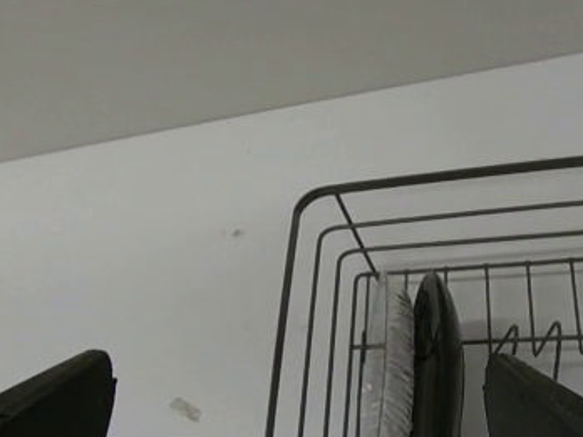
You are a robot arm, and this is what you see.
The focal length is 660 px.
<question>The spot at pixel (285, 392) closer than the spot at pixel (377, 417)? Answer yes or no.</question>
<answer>no</answer>
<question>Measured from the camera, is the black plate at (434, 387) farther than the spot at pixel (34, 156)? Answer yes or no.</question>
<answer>no</answer>
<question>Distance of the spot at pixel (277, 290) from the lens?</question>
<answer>0.56 m</answer>
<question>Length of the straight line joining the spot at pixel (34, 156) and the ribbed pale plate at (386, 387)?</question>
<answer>0.58 m</answer>
